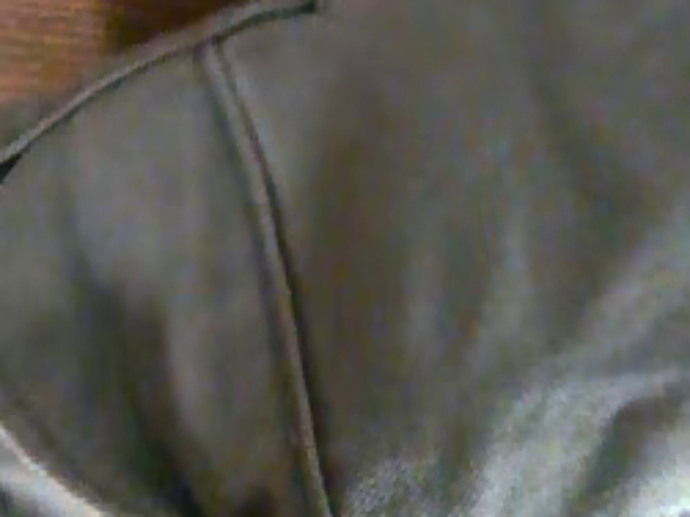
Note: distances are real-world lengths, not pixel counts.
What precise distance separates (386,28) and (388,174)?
0.95 inches

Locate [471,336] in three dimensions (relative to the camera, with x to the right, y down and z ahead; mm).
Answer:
(21, 13, 152)

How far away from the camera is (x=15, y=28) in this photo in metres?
0.14

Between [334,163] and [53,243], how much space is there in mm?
45

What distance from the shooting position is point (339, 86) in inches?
5.67

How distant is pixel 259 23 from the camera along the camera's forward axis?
5.66 inches

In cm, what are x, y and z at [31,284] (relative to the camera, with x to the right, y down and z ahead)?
(-4.7, 0.4, 13.1)

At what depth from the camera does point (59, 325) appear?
12.9 cm

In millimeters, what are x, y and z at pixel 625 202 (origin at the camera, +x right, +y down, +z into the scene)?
(50, -10, 162)

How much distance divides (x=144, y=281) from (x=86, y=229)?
0.01m

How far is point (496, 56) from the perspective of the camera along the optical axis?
15.4cm

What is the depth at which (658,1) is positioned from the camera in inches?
6.33

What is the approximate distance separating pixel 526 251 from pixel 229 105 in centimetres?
5.7

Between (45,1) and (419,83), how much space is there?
0.201 ft

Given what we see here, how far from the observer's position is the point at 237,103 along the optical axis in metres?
0.14

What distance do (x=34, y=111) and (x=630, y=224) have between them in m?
0.10

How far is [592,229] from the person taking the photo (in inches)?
6.32

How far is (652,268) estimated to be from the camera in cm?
16.5
